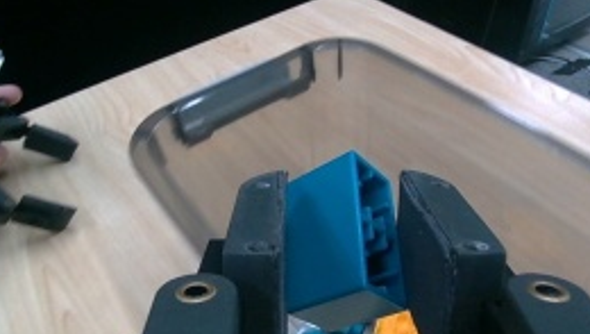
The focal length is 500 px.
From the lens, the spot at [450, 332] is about 7.4cm away.
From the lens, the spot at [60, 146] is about 43.1cm away.
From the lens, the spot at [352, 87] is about 32.5cm away.
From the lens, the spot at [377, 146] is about 33.7cm away.
